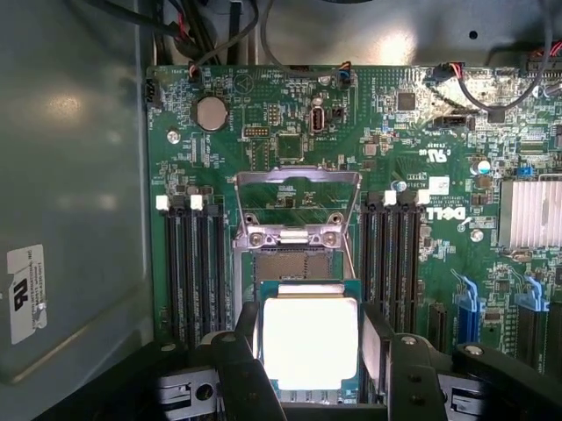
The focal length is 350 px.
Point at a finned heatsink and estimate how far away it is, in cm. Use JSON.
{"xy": [531, 203], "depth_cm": 21.0}
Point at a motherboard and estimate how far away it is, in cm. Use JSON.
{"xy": [453, 212], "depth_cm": 22.2}
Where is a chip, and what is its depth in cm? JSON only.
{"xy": [407, 98], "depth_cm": 21.5}
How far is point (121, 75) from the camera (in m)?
0.184
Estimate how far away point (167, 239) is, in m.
0.215
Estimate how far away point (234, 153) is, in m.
0.217
